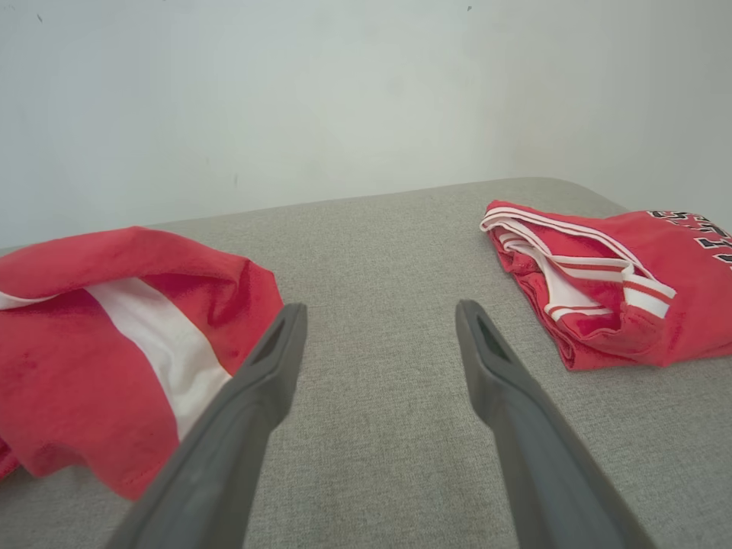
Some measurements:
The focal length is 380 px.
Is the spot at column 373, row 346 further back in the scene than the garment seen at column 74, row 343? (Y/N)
Y
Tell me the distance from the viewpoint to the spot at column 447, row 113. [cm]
About 60.7 centimeters
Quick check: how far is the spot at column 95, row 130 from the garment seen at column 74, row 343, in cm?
About 53.2 centimeters
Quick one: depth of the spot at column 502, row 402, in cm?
About 7.5 centimeters
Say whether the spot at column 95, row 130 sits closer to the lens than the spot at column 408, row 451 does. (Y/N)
N
